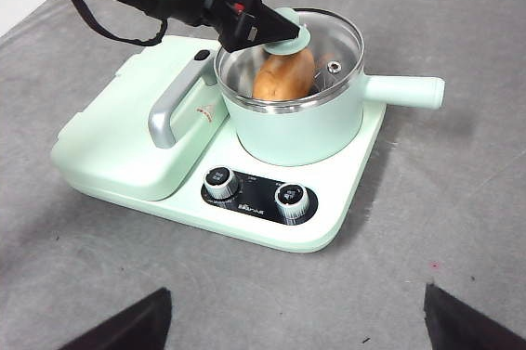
1. What vertical correction in the tool frame aligns the tool tip with the orange-brown potato at x=282, y=76 in mm?
35 mm up
2. Give the lateral move that would center the gripper on the orange-brown potato at x=282, y=76. In mm, please.
15 mm to the left
3. Along the approach direction, how far is the orange-brown potato at x=282, y=76 past the fingertips in mm?
343 mm
